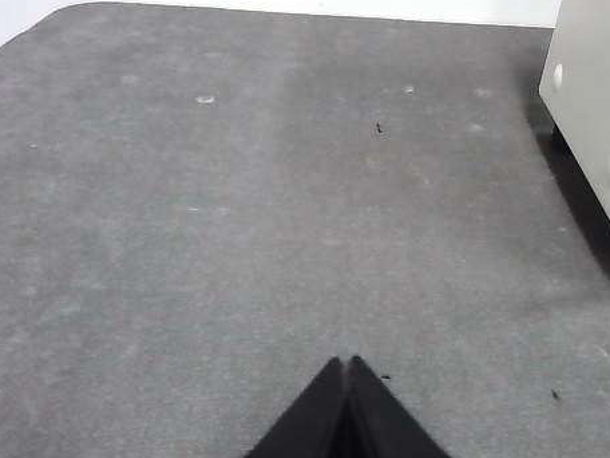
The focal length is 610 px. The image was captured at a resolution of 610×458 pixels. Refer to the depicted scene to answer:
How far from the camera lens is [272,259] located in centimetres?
33.7

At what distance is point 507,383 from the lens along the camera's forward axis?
0.27m

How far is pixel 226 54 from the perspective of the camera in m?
0.59

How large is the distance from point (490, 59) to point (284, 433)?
0.58 m

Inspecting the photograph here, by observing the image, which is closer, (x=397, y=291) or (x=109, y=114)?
(x=397, y=291)

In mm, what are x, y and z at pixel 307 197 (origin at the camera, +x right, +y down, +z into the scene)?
(1, -20, 390)

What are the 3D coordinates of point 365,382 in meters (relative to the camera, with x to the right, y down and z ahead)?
(0.011, 0.029, 0.113)

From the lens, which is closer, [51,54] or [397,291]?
[397,291]

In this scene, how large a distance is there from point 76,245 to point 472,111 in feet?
1.07

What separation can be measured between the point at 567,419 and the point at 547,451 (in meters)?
0.02

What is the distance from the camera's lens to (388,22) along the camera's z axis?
2.274ft

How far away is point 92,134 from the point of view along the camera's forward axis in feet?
1.49

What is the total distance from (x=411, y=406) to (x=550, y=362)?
73mm

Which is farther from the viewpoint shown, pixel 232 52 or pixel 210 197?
pixel 232 52

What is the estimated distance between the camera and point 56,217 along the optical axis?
1.204 ft

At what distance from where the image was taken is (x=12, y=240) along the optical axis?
34.8cm

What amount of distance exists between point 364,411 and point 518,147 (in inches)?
15.57

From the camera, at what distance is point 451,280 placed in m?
0.32

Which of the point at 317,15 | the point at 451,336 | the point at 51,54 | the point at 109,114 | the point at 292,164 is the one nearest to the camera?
the point at 451,336

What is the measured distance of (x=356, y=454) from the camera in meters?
0.11

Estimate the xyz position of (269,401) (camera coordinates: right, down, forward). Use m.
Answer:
(-0.015, 0.073, 0.259)

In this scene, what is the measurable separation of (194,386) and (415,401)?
0.10m

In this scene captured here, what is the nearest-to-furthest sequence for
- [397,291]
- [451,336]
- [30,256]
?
[451,336] < [397,291] < [30,256]
